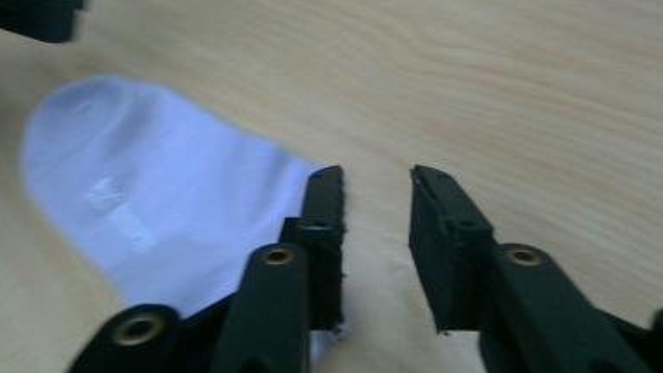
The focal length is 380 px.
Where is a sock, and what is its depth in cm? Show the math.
Pixel: (166, 190)
Endpoints: (107, 276), (195, 105)
Apparent size = √((195 - 107)² + (276 - 105)²) = 192 px
Actual size ≈ 9.0 cm
Depth = focal length · actual size / apparent size = 380 · 9.0 / 192 = 17.8 cm
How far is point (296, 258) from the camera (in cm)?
7.0
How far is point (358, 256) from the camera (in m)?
0.145
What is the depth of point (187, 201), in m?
0.167
